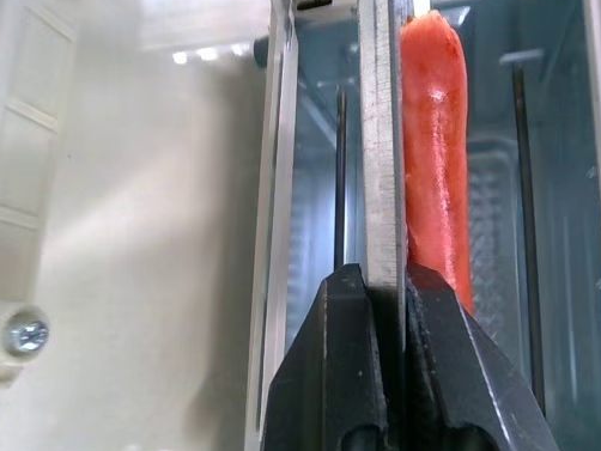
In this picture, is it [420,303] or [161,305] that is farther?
[161,305]

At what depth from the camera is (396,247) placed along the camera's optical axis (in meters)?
0.073

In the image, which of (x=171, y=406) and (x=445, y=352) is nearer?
(x=445, y=352)

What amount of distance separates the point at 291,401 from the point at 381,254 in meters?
0.027

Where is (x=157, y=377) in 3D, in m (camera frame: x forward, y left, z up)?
(0.226, 0.068, -0.073)

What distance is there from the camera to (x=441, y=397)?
0.190 ft

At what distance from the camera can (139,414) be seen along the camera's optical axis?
8.28 inches

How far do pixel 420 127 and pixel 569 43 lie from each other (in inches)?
7.10

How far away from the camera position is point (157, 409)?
22.3 cm

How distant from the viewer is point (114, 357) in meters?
0.199

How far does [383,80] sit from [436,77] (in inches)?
1.10

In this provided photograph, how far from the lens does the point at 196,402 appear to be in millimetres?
252

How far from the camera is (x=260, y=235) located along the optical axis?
22.1 cm

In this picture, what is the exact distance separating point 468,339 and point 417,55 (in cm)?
6.1

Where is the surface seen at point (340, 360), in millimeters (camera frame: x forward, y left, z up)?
(62, -5, -18)

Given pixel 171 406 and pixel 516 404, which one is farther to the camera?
pixel 171 406

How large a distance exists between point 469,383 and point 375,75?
1.94 inches

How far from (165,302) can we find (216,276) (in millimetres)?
48

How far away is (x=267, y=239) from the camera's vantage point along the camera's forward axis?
0.719 ft

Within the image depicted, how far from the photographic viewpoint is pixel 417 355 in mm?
65

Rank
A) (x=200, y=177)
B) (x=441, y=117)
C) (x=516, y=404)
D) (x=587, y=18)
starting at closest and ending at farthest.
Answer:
(x=516, y=404) < (x=441, y=117) < (x=587, y=18) < (x=200, y=177)

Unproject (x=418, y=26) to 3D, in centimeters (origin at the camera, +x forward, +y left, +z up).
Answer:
(10.0, -2.5, 4.2)

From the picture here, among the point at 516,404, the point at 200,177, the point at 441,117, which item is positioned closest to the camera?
the point at 516,404
